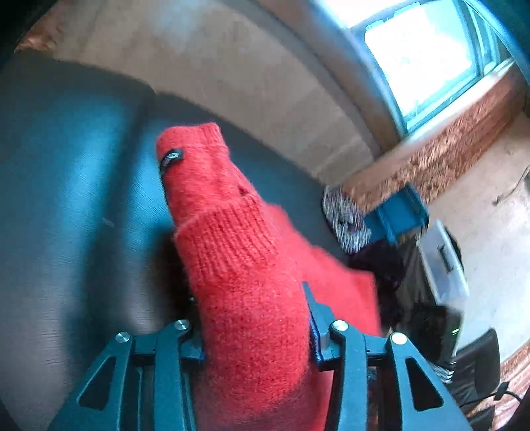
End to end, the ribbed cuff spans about 1.7 inches.
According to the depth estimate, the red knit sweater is 3.2 inches from the camera.
